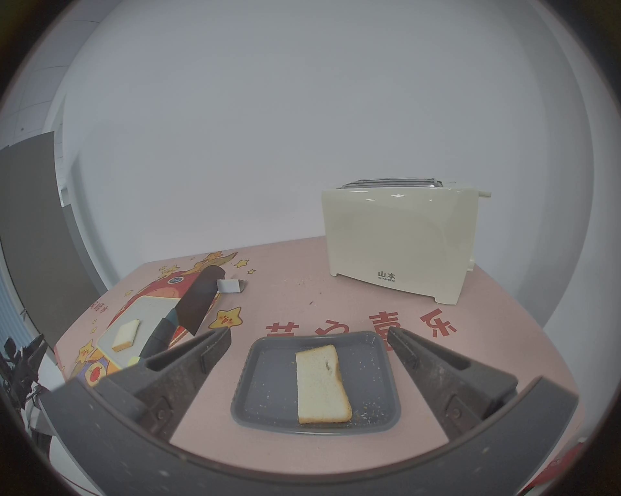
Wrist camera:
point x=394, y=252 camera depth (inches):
8.3
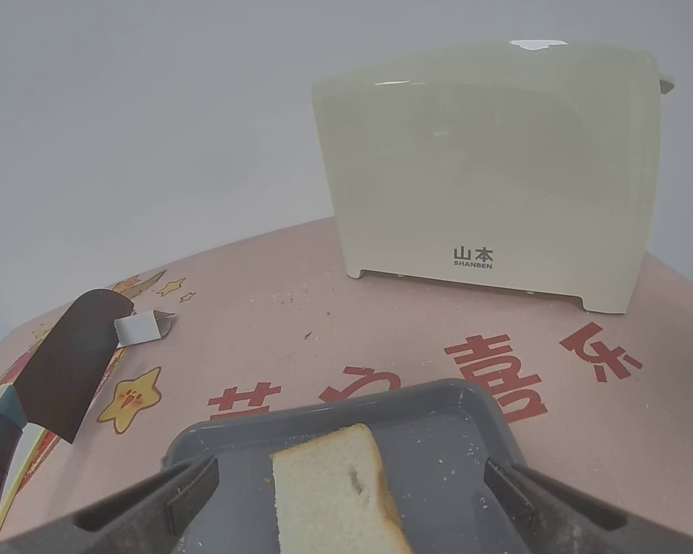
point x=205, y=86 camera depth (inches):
14.6
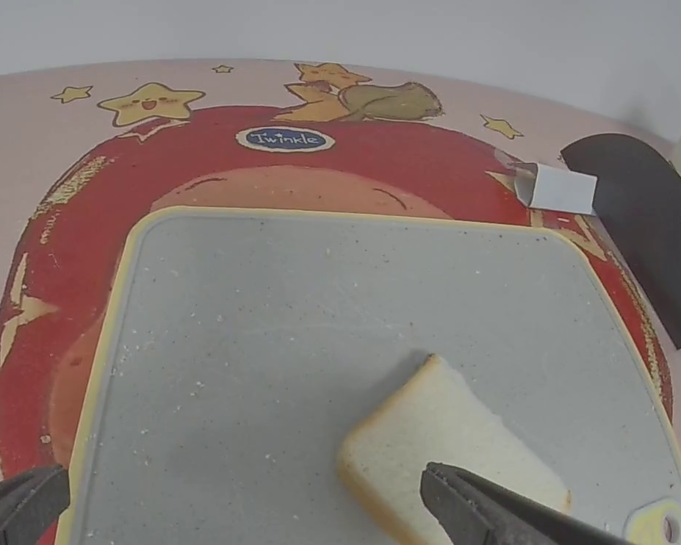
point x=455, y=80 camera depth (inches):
16.2
